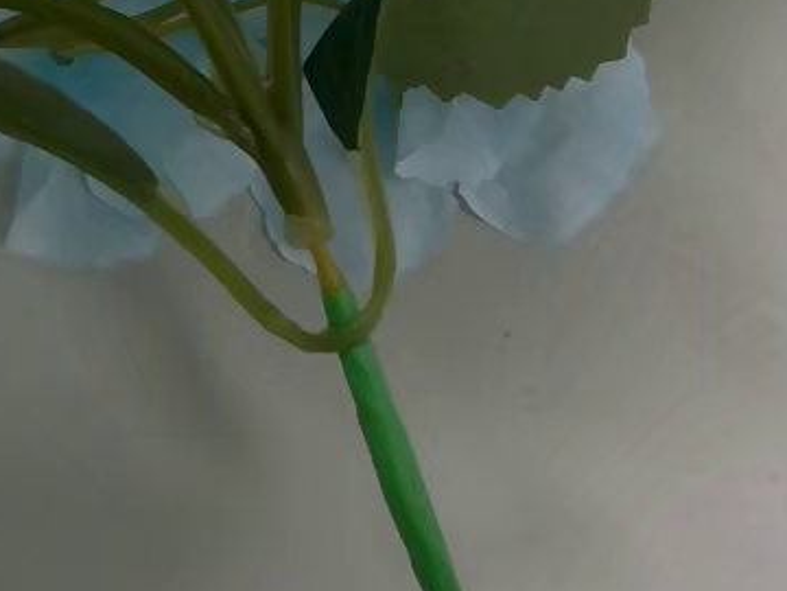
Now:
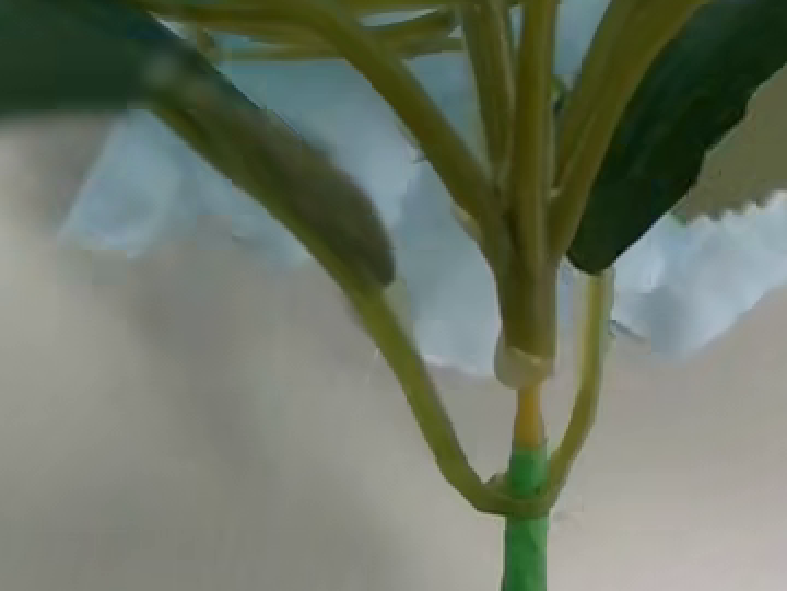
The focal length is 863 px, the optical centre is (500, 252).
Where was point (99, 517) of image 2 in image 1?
[73, 399]
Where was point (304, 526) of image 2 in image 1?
[277, 405]
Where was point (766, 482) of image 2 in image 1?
[723, 358]
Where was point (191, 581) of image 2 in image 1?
[165, 460]
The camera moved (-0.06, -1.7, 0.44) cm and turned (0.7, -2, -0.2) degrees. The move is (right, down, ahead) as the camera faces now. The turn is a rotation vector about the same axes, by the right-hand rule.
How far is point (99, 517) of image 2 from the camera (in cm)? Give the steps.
Match in image 1: (73, 399)
Lens distortion: small
With the camera's turn undone = (73, 399) rotated by (-0.7, 2, 0.2) degrees = (109, 406)
Disparity in y = 406 - 517 = -111 px
Pixels from centre = 406 - 252 = 154 px
Depth = (focal length × move down - pixels from centre × move ahead) / disparity = (863 × (-1.7) - 154 × 0.44) / (-111) = (-1467.1 - 67.76) / (-111) = -1534.86 / (-111) = 13.8 cm
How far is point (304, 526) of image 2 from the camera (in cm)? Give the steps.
Match in image 1: (277, 405)
Lens distortion: small
With the camera's turn undone = (277, 405) rotated by (-0.7, 2, 0.2) degrees = (308, 414)
Disparity in y = 414 - 526 = -112 px
Pixels from centre = 414 - 252 = 162 px
Depth = (focal length × move down - pixels from centre × move ahead) / disparity = (863 × (-1.7) - 162 × 0.44) / (-112) = (-1467.1 - 71.28) / (-112) = -1538.38 / (-112) = 13.7 cm
